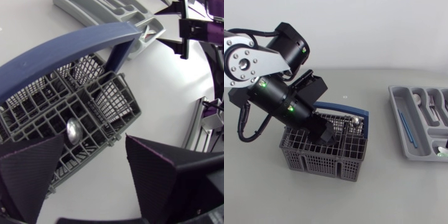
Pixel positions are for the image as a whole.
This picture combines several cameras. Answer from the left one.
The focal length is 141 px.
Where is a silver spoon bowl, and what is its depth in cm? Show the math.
Pixel: (73, 129)
Endpoints: (72, 118), (77, 144)
Apparent size = √((77 - 72)² + (144 - 118)²) = 26 px
True size ≈ 2.7 cm
Depth = focal length · true size / apparent size = 141 · 2.7 / 26 = 14.6 cm
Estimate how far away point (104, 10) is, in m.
0.361
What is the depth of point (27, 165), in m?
0.057
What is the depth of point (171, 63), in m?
0.433
